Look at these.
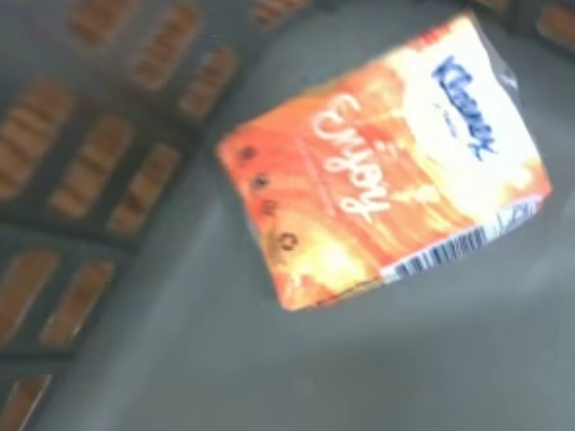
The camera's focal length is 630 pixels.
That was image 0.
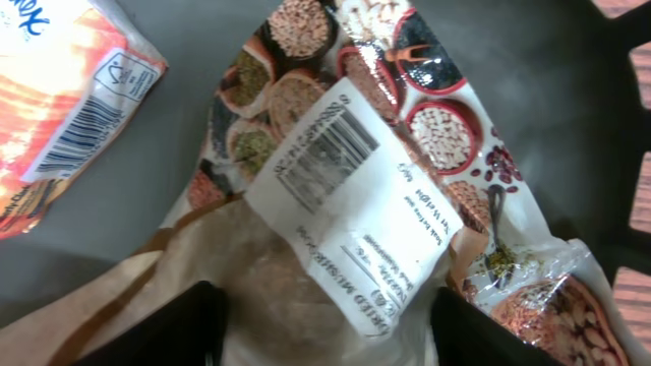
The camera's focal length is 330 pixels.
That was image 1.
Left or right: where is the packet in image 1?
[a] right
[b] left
[b]

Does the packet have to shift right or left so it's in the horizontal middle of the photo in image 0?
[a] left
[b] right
[a]

